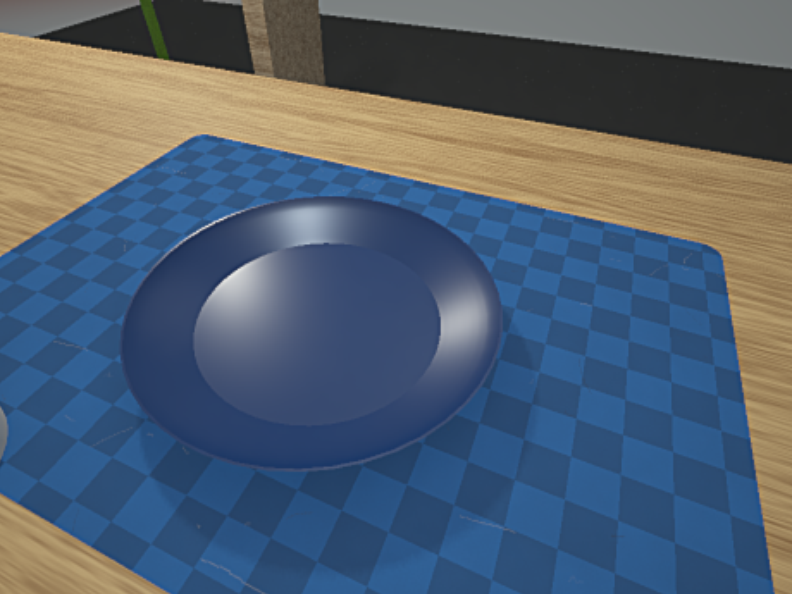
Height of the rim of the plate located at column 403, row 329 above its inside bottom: 19 mm
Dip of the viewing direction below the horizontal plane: 44°
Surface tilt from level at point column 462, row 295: 30°
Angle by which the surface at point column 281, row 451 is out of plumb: 58°
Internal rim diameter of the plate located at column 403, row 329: 209 mm
